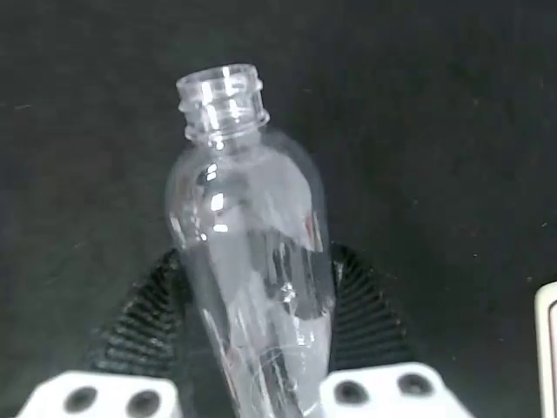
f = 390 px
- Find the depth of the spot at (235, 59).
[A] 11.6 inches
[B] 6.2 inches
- B
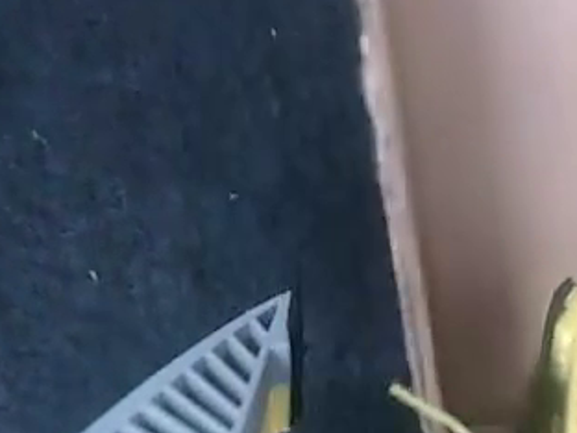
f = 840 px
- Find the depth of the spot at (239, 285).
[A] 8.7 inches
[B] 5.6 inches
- B
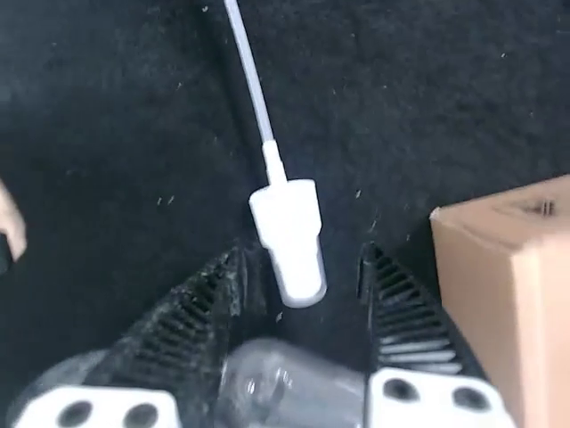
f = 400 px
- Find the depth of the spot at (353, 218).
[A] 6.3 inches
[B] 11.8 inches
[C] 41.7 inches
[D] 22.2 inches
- A
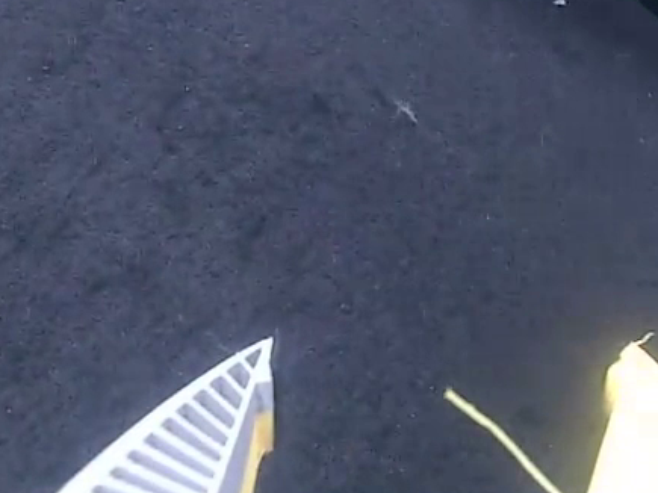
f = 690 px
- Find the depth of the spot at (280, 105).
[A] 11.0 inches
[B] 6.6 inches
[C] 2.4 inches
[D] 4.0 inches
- A
